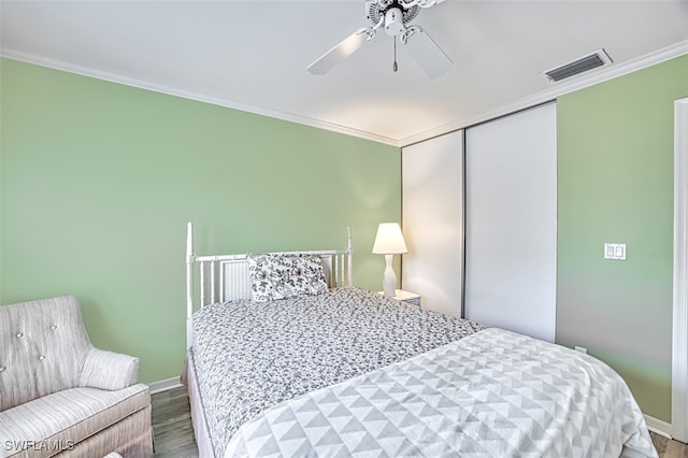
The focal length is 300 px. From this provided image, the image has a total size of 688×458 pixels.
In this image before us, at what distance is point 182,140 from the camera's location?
8.41ft

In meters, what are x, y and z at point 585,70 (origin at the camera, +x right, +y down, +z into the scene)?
(1.72, -1.13, 2.18)

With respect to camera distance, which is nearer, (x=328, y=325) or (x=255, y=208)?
(x=328, y=325)

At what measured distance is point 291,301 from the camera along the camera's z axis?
2420 mm

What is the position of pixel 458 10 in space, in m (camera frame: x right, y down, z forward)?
(0.61, -1.16, 1.62)

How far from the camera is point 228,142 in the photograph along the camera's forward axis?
9.11 feet

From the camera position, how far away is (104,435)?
152 cm

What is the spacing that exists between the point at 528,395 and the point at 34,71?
3304mm

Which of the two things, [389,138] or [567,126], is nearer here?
[567,126]

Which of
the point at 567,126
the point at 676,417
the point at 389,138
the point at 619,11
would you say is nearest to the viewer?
the point at 619,11

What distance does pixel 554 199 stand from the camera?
2562mm

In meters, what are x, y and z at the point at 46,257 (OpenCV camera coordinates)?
(-2.03, 0.19, 2.08)

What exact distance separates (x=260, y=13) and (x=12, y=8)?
130cm

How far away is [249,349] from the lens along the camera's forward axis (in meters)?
1.45

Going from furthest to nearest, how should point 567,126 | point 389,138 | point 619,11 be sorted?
point 389,138 → point 567,126 → point 619,11

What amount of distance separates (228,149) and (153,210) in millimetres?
812

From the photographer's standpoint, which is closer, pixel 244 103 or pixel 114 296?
pixel 114 296

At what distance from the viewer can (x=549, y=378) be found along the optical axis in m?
1.15

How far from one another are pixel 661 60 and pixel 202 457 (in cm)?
354

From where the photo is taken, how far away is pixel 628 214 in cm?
213

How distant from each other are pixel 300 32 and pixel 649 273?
2728mm

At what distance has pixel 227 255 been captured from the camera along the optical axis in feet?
8.98

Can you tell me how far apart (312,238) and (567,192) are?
232cm
